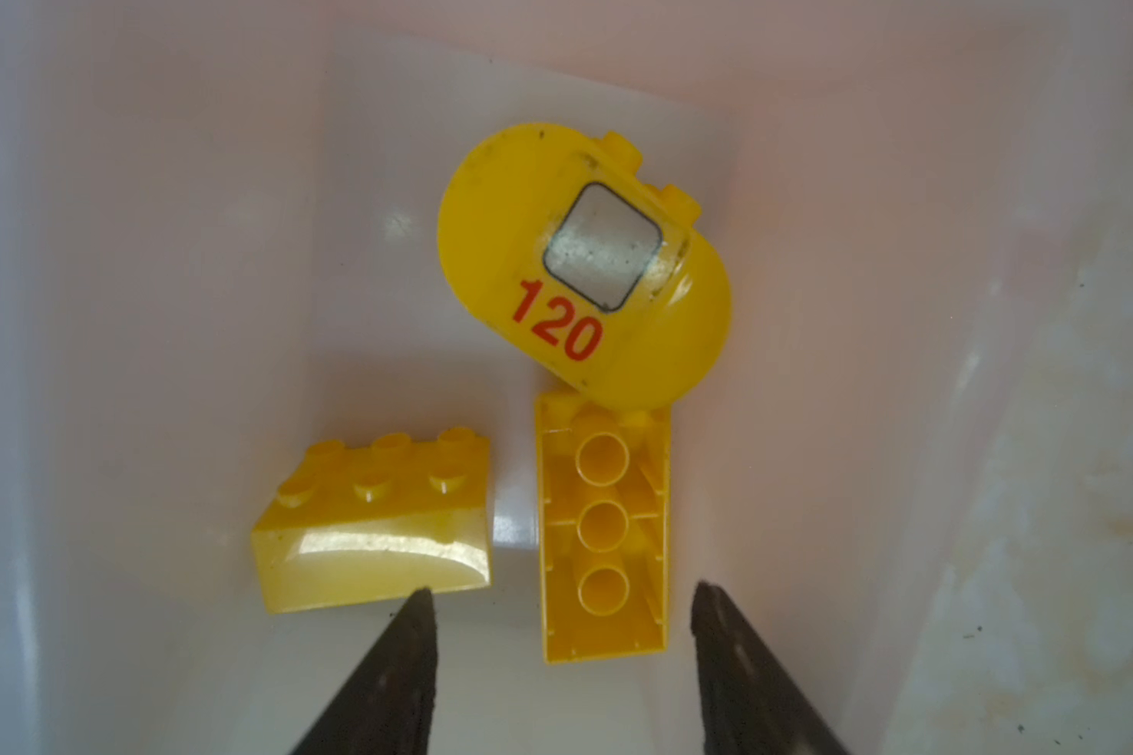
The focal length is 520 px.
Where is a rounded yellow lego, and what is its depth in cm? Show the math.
Location: (575, 258)
Endpoints: (463, 162), (719, 354)
Apparent size = √((719 − 463)² + (354 − 162)²) = 320 px
True size ≈ 6.2 cm
Distance from the camera = focal length × true size ÷ apparent size = 520 × 6.2 ÷ 320 = 10.1 cm
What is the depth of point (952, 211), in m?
0.065
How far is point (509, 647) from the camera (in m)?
0.147
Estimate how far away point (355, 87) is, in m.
0.117
